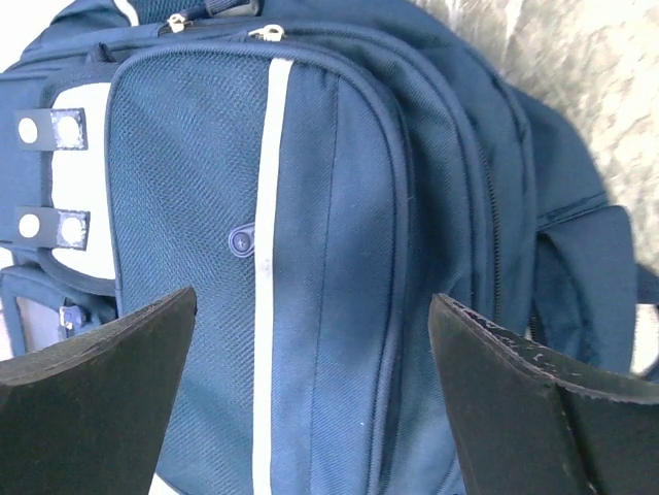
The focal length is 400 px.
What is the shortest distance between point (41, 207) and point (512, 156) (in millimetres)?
267

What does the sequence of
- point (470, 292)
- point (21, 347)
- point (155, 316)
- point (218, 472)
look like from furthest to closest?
point (21, 347), point (218, 472), point (470, 292), point (155, 316)

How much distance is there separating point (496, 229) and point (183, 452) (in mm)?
202

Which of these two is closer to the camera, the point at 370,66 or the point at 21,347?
the point at 370,66

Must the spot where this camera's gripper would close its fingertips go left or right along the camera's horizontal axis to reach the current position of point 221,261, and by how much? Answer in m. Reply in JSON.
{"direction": "left", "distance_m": 0.042}

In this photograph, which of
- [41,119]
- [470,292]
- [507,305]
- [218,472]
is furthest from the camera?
[41,119]

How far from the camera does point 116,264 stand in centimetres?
21.7

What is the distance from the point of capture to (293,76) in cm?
15.6

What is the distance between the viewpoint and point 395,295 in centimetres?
15.2

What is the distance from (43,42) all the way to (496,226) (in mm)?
290

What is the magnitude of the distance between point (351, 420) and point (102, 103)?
0.681 ft

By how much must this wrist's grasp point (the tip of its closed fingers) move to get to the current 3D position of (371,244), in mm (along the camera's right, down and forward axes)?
(22, -20, 3)

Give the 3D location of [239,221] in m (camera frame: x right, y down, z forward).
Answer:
(-0.039, -0.013, 0.176)

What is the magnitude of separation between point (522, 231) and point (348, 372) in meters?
0.099

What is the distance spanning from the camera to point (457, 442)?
4.48 inches

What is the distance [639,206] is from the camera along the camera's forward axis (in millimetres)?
213

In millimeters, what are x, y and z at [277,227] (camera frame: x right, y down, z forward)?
(-21, -9, 167)

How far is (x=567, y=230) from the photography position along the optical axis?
18.6 centimetres

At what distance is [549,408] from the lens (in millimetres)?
67

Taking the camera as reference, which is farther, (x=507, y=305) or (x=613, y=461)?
(x=507, y=305)

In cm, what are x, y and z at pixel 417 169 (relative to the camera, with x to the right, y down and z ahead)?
(3.5, -3.1, 15.7)

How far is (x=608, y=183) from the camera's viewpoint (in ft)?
0.717

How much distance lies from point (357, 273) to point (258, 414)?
3.41 inches

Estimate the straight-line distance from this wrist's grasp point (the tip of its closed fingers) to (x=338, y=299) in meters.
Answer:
0.015

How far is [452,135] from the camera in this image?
0.149m

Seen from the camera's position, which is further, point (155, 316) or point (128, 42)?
point (128, 42)

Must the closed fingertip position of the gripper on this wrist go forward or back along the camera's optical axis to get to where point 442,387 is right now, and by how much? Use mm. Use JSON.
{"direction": "back", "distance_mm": 20}
